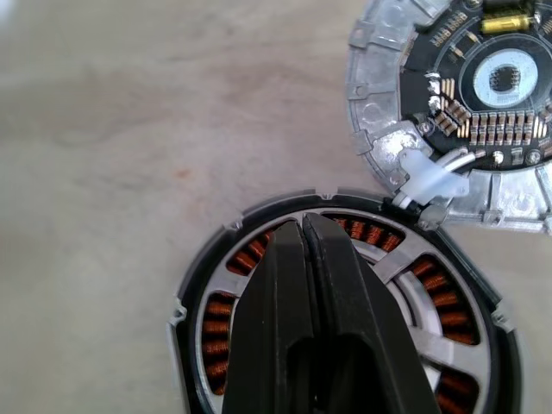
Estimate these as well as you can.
Looking at this photo, what's the depth of the silvery spoked rotor at (413, 260) (meters)?

That's 0.104 m.

Looking at this photo, what's the depth of the motor housing at (187, 298) (meters)?

That's 0.114 m.

Looking at this photo, what's the depth of pixel (19, 386) (meters)?

That's 0.115 m.

Looking at this photo, what's the depth of pixel (195, 114) (meters)?

That's 0.194 m.

Looking at this photo, what's the depth of pixel (282, 127) (meters)?

That's 0.176 m.

Looking at this photo, what's the depth of pixel (163, 35) (meters)?

That's 0.256 m.

From the camera, how far is pixel (482, 101) (meters)?

About 0.103 m.

Camera-to-pixel (234, 175) range (meters)?

Pixel (234, 175) sits about 0.162 m away.

